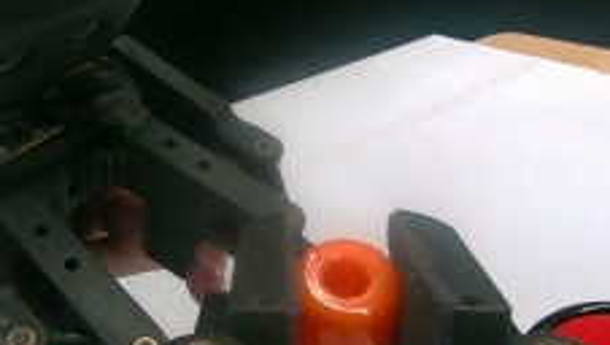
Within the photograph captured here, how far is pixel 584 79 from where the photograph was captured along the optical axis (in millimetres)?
461

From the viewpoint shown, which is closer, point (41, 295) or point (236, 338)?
point (236, 338)

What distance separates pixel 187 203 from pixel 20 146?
0.04m

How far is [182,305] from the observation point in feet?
0.96

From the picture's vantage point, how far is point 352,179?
15.02 inches

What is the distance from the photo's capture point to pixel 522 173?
0.35 metres

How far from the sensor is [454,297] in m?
0.07

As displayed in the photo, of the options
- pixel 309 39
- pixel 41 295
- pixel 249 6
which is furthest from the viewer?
pixel 309 39

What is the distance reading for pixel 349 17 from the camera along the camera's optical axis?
0.90 metres

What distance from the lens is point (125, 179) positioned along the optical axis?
14.8cm

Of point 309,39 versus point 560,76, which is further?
point 309,39

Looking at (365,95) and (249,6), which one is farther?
(249,6)

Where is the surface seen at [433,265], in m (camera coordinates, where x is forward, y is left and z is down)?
(0.080, -0.018, 0.013)

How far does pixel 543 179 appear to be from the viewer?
34.4 cm

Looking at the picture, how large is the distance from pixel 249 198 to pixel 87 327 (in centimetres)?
4.7

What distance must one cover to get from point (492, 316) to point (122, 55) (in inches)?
4.69

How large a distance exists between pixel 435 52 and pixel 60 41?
488 mm

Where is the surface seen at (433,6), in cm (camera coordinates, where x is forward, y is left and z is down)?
(105.9, -22.2, -28.7)

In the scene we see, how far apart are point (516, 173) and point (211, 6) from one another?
18.89 inches

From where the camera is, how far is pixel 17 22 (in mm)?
108

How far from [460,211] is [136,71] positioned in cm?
22.3

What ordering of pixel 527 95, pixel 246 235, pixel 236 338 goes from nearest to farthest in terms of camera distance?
1. pixel 236 338
2. pixel 246 235
3. pixel 527 95

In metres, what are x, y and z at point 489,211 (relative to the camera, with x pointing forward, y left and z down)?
(0.325, -0.101, 0.022)
